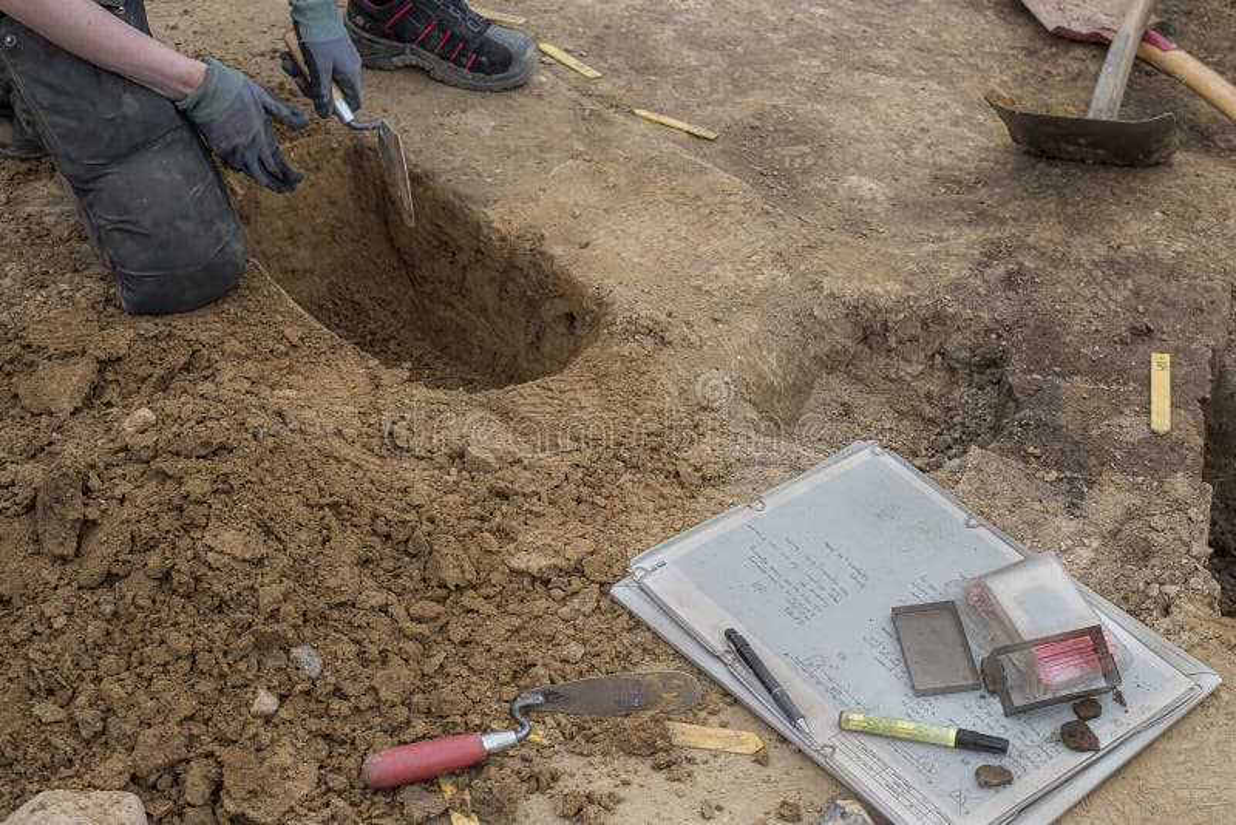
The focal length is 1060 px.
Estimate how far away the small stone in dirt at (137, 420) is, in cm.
259.6
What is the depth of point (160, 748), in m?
2.059
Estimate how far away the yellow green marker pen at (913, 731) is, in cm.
210.7
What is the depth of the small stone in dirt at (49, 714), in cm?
209.8
